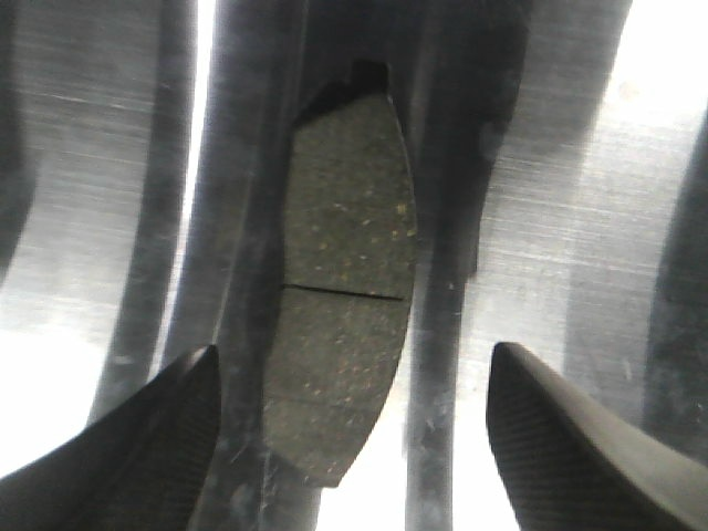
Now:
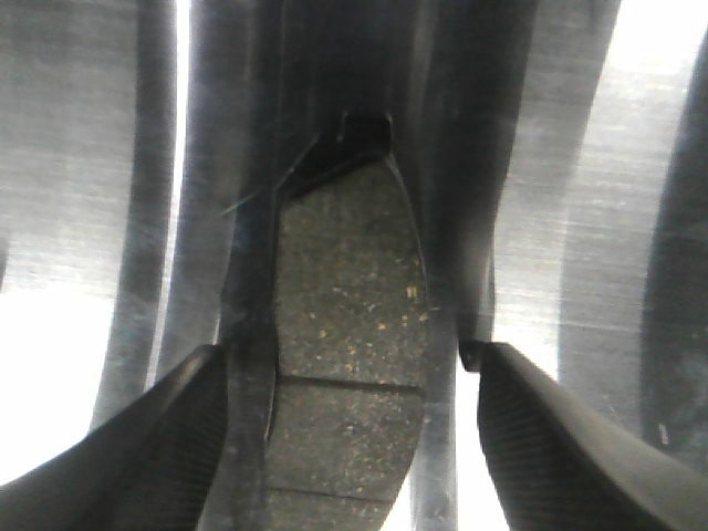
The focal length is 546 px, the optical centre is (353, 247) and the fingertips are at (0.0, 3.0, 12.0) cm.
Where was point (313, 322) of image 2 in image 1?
[315, 235]
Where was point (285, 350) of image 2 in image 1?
[290, 260]
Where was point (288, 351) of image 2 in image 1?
[292, 261]
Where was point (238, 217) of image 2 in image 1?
[256, 148]
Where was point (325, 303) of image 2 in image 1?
[327, 217]
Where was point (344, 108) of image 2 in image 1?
[351, 57]
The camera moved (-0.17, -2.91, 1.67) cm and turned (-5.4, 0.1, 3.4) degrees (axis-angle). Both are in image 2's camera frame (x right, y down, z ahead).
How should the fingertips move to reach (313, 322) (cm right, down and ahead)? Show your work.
In image 1: (315, 235)
Lens distortion: small
Corrected for the turn = (315, 235) rotated by (5.4, -0.1, -3.4) degrees = (312, 186)
Parallax in y = 186 - 322 = -136 px
Pixels from centre = 186 - 247 = -61 px
Depth = (focal length * move down - pixels from centre * move ahead) / parallax = (546 * (-2.91) - (-61) * 1.67) / (-136) = (-1588.86 - (-101.87)) / (-136) = -1486.99 / (-136) = 10.9 cm
Right of the camera = (x - centre x) * depth / focal length = (313 - 353) * 10.9 / 546 = -0.8 cm
Down from the camera = (y - centre y) * depth / focal length = (322 - 247) * 10.9 / 546 = 1.5 cm
From the fingertips = (right, down, depth) - fingertips = (-0.8, 1.5, 10.9) - (0.0, 3.0, 12.0) = (-0.8, -1.5, -1.1) cm
If I closed now, would that point be between the fingertips? maybe
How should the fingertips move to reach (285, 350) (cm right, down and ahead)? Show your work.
In image 1: (290, 260)
Lens distortion: small
Corrected for the turn = (290, 260) rotated by (5.4, -0.1, -3.4) degrees = (288, 212)
Parallax in y = 212 - 350 = -138 px
Pixels from centre = 212 - 247 = -35 px
Depth = (focal length * move down - pixels from centre * move ahead) / parallax = (546 * (-2.91) - (-35) * 1.67) / (-138) = (-1588.86 - (-58.45)) / (-138) = -1530.41 / (-138) = 11.1 cm
Right of the camera = (x - centre x) * depth / focal length = (285 - 353) * 11.1 / 546 = -1.4 cm
Down from the camera = (y - centre y) * depth / focal length = (350 - 247) * 11.1 / 546 = 2.1 cm
From the fingertips = (right, down, depth) - fingertips = (-1.4, 2.1, 11.1) - (0.0, 3.0, 12.0) = (-1.4, -0.9, -0.9) cm
If I closed now, would that point be between the fingertips? maybe
